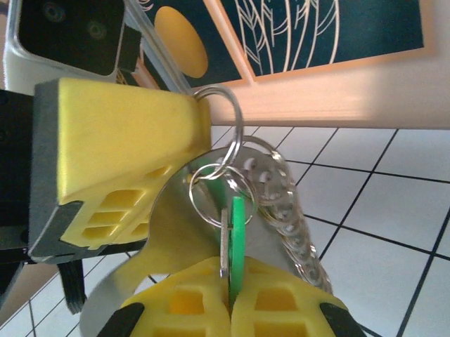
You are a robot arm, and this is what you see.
The arm brings its fingertips to the shiny metal tag at pixel column 176, row 232 by translating the gripper 17 mm left, 17 mm up and 0 mm back.
The left-right offset of the green-headed key at pixel column 237, row 232 with respect to the end effector is 1 mm right.
In gripper coordinates, the vertical delta from the gripper's pointing axis to the green-headed key at pixel column 237, row 232 is 31 mm up.
